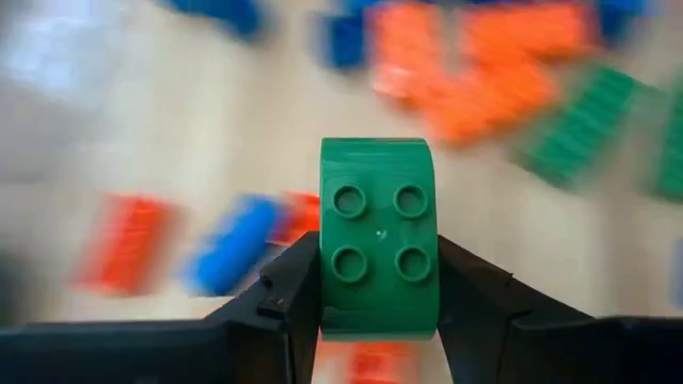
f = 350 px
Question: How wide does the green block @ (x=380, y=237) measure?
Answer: Around 3.1 cm across.

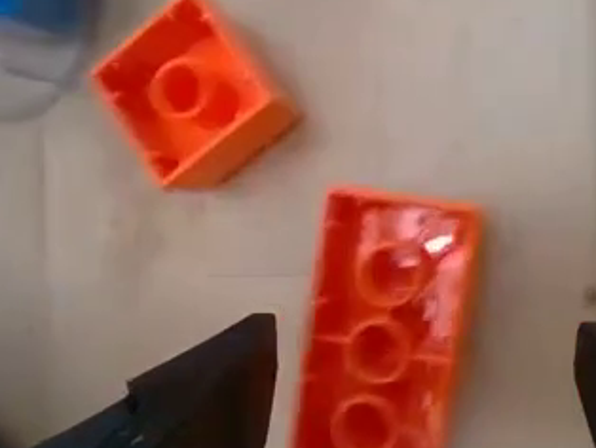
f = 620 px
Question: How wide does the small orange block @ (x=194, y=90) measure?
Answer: Around 3.4 cm across.

